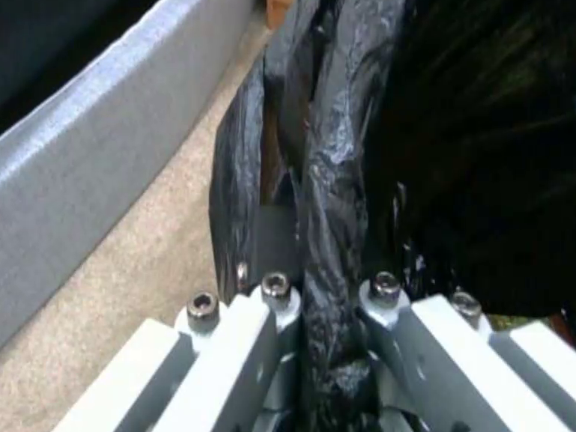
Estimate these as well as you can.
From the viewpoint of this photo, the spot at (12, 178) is 40 centimetres away.
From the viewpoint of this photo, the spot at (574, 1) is 17 centimetres away.
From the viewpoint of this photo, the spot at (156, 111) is 56 centimetres away.
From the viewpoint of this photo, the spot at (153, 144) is 58 centimetres away.
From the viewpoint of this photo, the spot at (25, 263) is 45 centimetres away.
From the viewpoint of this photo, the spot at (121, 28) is 50 centimetres away.
